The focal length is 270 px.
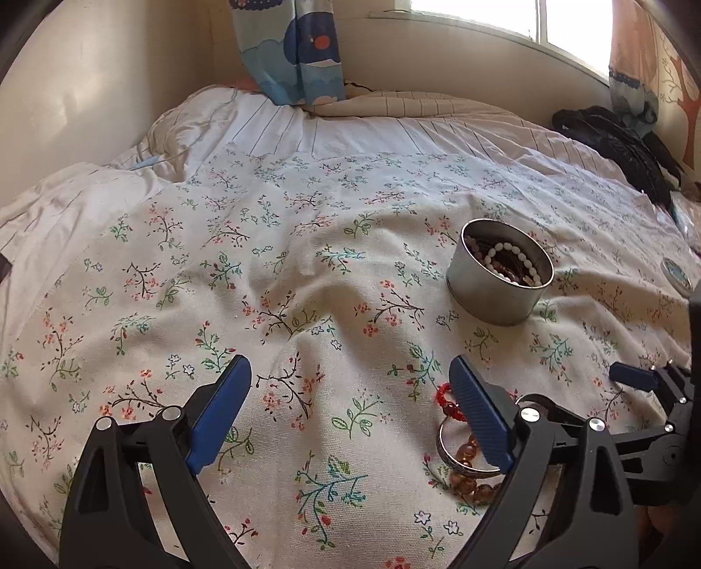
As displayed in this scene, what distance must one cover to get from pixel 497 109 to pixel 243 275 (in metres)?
0.97

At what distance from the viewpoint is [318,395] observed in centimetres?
14.8

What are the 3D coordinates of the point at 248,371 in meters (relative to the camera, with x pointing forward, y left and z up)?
(0.112, 0.045, -0.039)

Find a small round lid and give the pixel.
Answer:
(677, 272)

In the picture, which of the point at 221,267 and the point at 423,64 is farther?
the point at 423,64

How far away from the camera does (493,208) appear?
0.991 ft

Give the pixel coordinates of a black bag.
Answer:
[622, 145]

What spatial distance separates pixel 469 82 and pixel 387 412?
1156 mm

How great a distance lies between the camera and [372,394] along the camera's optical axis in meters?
0.17

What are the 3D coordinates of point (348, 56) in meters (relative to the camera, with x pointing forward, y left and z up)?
(0.751, -0.002, 0.870)

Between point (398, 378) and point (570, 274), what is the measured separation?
22.9 centimetres

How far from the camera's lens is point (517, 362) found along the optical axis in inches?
7.07

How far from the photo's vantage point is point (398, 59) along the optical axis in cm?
74.1

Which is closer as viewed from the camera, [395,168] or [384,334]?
[384,334]

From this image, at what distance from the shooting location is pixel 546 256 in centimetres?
21.3

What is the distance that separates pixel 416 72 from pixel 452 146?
537 mm

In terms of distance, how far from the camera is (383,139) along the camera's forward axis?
1.898 feet

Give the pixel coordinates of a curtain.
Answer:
(298, 48)

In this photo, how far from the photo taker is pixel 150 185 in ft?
1.09

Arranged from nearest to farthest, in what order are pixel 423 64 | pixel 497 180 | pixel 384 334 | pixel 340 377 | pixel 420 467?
pixel 420 467
pixel 340 377
pixel 384 334
pixel 497 180
pixel 423 64
